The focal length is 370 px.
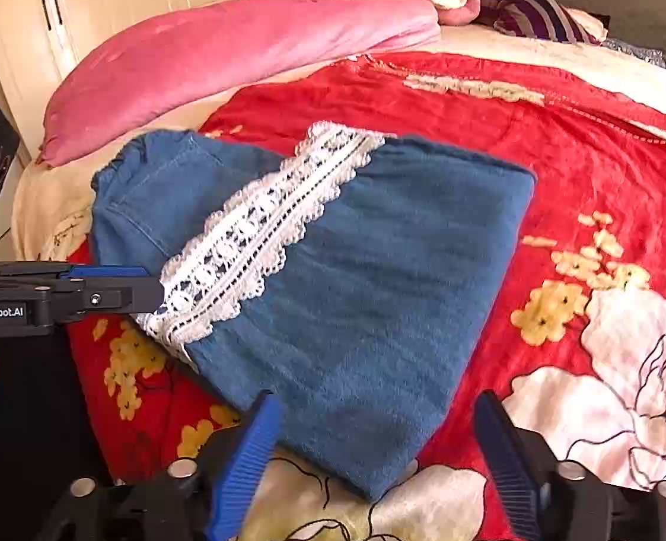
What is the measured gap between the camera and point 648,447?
0.097 metres

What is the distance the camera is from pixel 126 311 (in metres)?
0.166

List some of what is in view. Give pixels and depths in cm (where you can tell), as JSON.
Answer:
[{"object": "pants", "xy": [373, 298], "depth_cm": 17.3}, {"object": "pink quilt", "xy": [232, 54], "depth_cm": 65.7}, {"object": "lace", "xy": [254, 239]}, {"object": "striped pillow", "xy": [527, 8]}]

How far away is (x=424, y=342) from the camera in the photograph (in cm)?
15.2

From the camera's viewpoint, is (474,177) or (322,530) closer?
(322,530)

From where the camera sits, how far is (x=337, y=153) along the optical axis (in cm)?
24.9

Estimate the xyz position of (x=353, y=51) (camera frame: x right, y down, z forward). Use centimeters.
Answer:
(3.5, -53.1, 77.5)

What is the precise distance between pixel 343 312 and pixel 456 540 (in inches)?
4.40

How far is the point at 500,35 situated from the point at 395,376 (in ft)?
4.511

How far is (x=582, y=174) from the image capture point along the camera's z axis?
25.1 cm

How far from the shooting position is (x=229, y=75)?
0.671 m

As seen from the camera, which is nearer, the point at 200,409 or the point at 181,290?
the point at 200,409

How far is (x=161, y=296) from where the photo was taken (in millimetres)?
180

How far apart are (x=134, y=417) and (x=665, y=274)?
12.98 inches

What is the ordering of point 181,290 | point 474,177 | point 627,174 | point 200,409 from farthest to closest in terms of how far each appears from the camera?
point 627,174 > point 474,177 > point 181,290 > point 200,409

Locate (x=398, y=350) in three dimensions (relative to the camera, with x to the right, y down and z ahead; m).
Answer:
(0.028, 0.034, 0.152)

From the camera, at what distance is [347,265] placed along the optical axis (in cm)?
19.1

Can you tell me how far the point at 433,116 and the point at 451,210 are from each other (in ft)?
0.629
